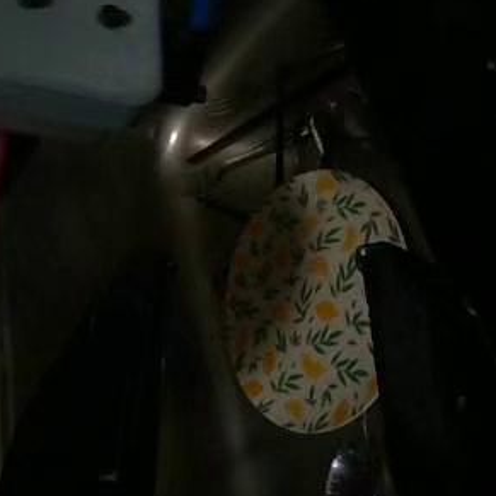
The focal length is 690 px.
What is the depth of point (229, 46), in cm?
64.0
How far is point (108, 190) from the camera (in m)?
0.641
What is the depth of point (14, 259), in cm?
55.4
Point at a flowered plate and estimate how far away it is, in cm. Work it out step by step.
Position in the image: (297, 326)
Edges: (286, 426), (333, 171)
Span in the image = √((333 − 286)² + (426 − 171)²) = 259 px
Actual span ≈ 18.8 cm
Distance = focal length × actual span / span in the image = 690 × 18.8 / 259 = 50.1 cm
